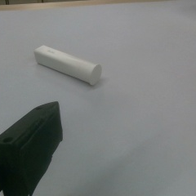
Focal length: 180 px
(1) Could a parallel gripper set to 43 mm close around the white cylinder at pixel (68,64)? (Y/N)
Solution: Y
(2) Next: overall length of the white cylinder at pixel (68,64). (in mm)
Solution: 91
